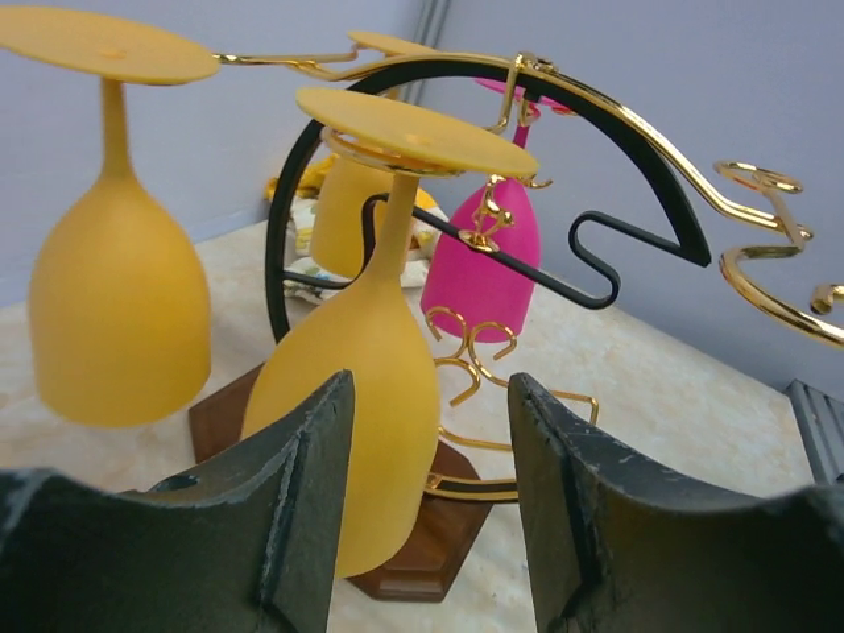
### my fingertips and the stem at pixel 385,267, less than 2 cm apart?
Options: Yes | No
No

